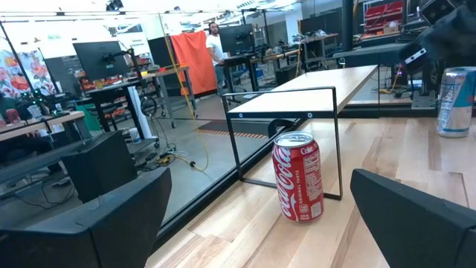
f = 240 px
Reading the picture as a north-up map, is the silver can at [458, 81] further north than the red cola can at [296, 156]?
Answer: yes
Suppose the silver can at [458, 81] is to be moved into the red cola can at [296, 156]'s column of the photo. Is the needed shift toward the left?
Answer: yes
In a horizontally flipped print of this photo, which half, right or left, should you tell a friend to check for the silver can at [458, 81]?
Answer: left
